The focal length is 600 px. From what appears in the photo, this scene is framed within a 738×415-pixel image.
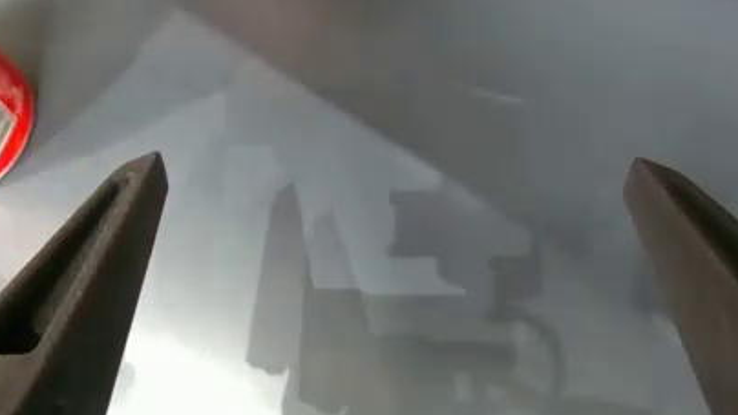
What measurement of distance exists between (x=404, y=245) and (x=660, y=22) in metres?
0.16

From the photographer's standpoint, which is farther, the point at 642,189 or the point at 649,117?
the point at 649,117

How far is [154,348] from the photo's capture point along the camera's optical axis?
0.689 feet

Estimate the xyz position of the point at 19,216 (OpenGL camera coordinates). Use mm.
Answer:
(-129, -3, -218)

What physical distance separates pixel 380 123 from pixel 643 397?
0.471 feet

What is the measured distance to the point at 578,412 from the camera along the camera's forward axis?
0.713 feet

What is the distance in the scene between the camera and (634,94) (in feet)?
0.85

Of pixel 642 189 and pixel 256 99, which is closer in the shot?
pixel 642 189

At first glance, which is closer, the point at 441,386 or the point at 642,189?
the point at 642,189

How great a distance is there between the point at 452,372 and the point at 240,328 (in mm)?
78

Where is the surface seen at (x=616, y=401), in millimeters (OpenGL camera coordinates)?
(90, -70, -219)

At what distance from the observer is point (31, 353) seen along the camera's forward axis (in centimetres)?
7.5

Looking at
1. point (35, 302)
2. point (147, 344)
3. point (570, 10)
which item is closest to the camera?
point (35, 302)

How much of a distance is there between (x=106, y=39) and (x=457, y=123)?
0.15 metres

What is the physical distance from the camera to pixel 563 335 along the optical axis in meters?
0.23

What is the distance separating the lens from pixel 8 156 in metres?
0.22

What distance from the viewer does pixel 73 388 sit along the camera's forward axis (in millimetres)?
82

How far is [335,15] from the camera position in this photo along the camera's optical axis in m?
0.26

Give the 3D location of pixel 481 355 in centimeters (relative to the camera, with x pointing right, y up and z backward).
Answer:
(4.1, -5.4, -22.1)

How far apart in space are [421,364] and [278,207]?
0.260 feet

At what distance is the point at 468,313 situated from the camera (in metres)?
0.23

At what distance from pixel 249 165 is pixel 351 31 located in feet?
0.25

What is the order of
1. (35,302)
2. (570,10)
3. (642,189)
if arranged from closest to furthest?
1. (35,302)
2. (642,189)
3. (570,10)
